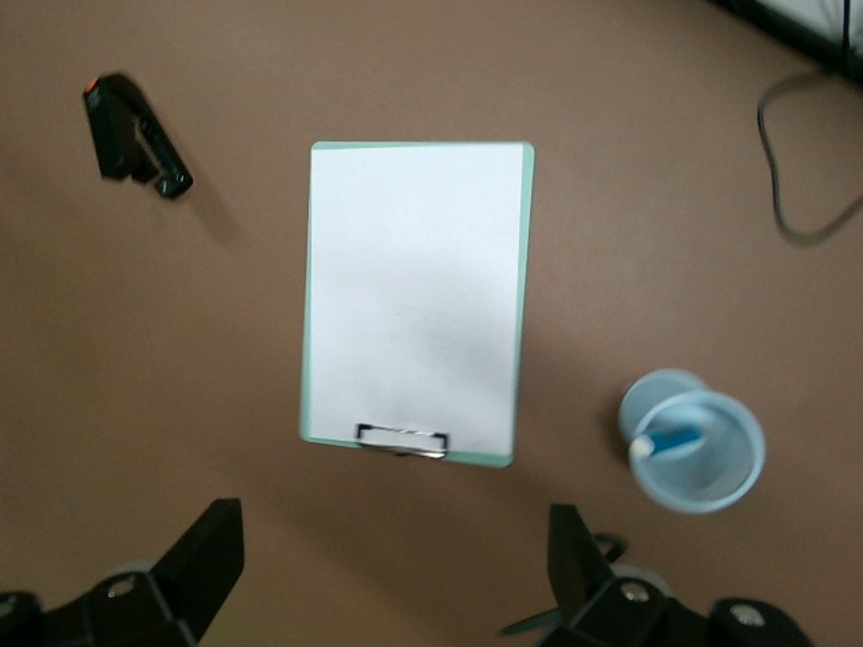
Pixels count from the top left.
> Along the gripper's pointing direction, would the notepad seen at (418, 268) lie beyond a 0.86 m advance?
no
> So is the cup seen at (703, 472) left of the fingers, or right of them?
Going by the photo, right.
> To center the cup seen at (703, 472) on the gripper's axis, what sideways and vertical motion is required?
It's 0.24 m right and 0.09 m down in the gripper's frame.
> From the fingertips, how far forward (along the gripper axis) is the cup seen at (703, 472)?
0.25 m along the approach axis.
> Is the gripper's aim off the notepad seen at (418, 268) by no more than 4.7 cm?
no
